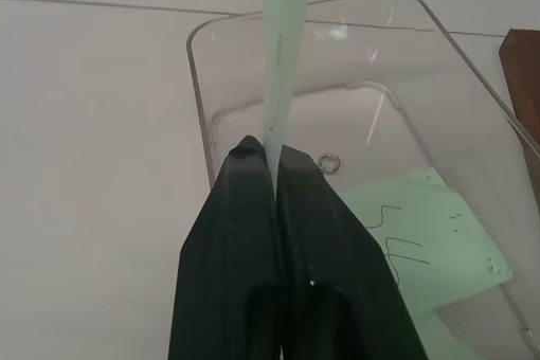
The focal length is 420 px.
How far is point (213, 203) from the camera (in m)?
0.072
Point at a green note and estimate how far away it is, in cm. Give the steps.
Location: (444, 258)
Edge pixels: (393, 178), (464, 298)
Size in pixels = √((464 - 393)² + (298 - 178)²) = 139 px
Physical size ≈ 5.3 cm
Distance = focal length × physical size / size in pixels = 420 × 5.3 / 139 = 16.0 cm
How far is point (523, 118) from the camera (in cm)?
19.0
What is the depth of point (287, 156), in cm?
8.3
